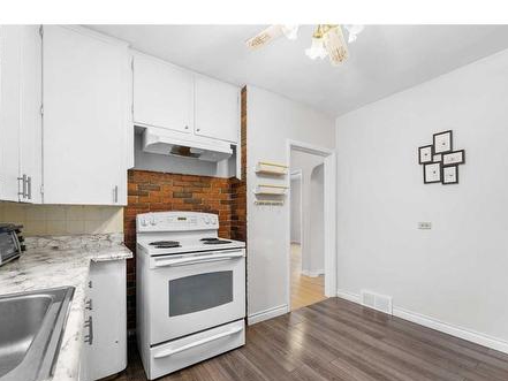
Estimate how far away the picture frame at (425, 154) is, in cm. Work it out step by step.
Opposite edges: (425, 145), (425, 164)
Actual size ≈ 18.4 cm
Size in the image = 164 - 145 = 19 px
Focal length ≈ 260 px
Distance from the camera = focal length · actual size / size in the image = 260 · 18.4 / 19 = 251.8 cm
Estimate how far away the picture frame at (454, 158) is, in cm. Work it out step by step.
Opposite edges: (442, 159), (464, 156)
Actual size ≈ 20.8 cm
Size in the image = √((464 - 442)² + (159 - 156)²) = 22 px
Distance from the camera = focal length · actual size / size in the image = 260 · 20.8 / 22 = 245.8 cm
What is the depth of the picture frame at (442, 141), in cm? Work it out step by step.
Opposite edges: (442, 131), (442, 153)
Actual size ≈ 20.3 cm
Size in the image = 153 - 131 = 22 px
Distance from the camera = focal length · actual size / size in the image = 260 · 20.3 / 22 = 239.9 cm
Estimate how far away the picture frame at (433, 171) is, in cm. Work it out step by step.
Opposite edges: (432, 162), (432, 183)
Actual size ≈ 19.9 cm
Size in the image = 183 - 162 = 21 px
Distance from the camera = focal length · actual size / size in the image = 260 · 19.9 / 21 = 246.4 cm
